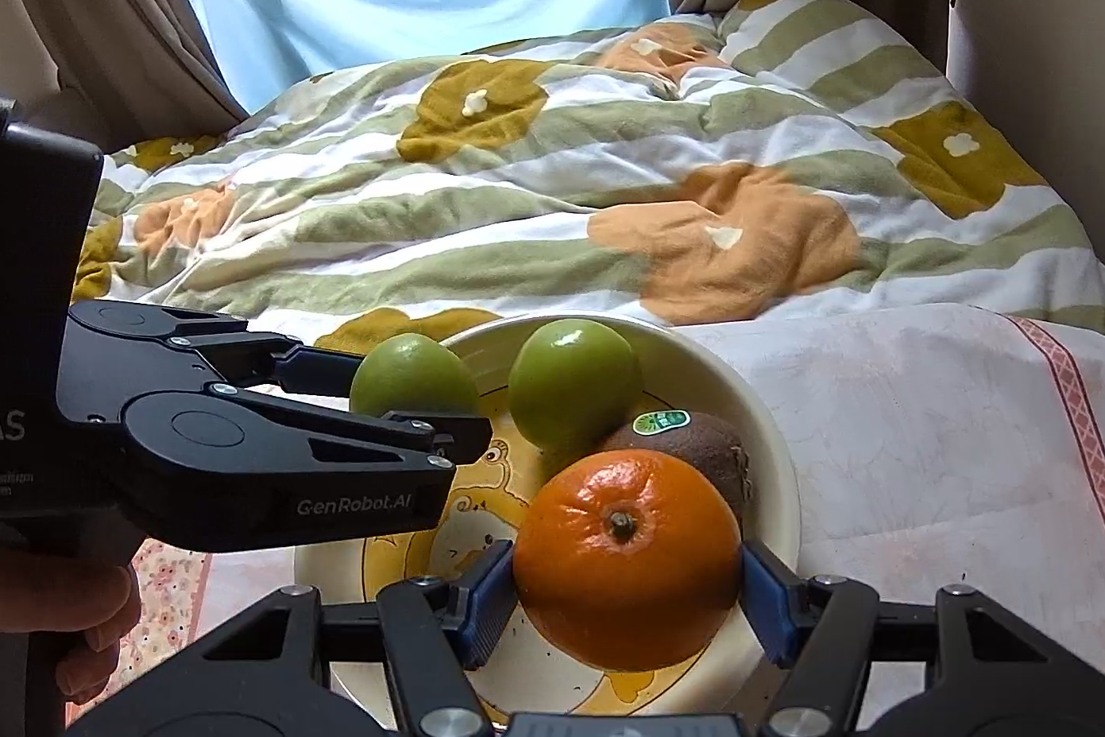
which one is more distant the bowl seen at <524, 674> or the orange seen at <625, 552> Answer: The bowl.
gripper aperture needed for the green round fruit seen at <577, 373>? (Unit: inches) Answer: 2 inches.
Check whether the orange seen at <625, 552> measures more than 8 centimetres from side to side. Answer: Nope.
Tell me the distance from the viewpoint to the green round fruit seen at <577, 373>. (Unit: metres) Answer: 0.23 metres.
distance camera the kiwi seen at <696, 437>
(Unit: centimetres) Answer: 21 centimetres.
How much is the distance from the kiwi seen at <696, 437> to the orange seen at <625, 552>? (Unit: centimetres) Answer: 10 centimetres.
